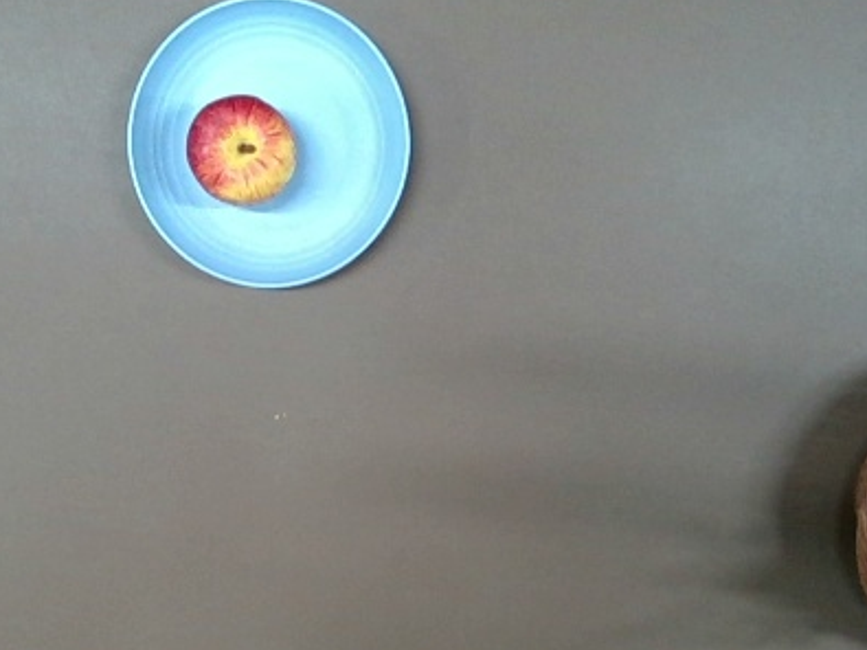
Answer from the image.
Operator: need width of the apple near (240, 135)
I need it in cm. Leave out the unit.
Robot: 7.1
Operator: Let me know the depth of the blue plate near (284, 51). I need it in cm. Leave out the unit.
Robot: 59.6
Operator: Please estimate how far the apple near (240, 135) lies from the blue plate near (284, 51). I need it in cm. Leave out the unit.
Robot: 8.4
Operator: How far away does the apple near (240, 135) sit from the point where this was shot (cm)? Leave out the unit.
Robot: 55.9
